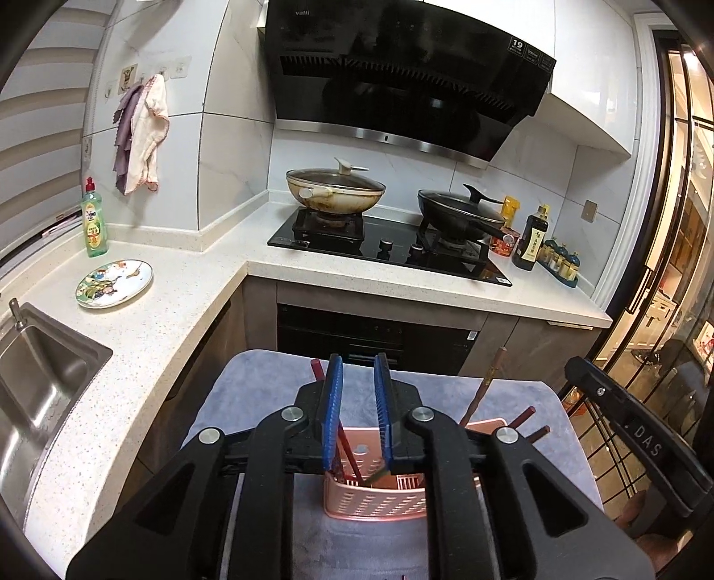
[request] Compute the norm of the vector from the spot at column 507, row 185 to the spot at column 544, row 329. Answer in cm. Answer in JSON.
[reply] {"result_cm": 70.1}
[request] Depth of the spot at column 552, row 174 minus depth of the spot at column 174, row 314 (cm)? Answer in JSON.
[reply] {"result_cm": 61.4}
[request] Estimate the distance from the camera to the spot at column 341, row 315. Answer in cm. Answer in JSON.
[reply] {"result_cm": 73.0}
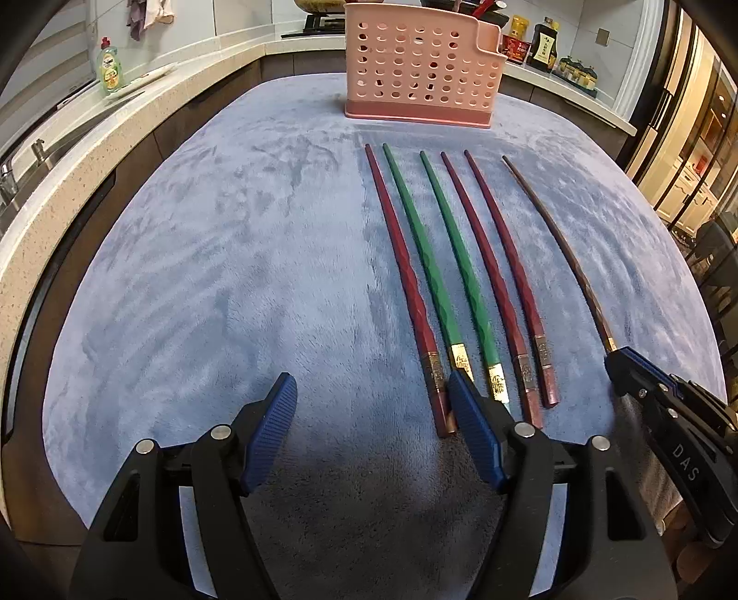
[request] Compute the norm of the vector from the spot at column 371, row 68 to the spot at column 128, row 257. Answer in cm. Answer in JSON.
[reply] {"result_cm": 29.1}
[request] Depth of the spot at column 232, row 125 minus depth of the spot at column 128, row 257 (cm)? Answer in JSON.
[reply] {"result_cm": 11.8}
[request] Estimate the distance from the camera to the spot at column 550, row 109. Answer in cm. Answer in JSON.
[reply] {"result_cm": 62.4}
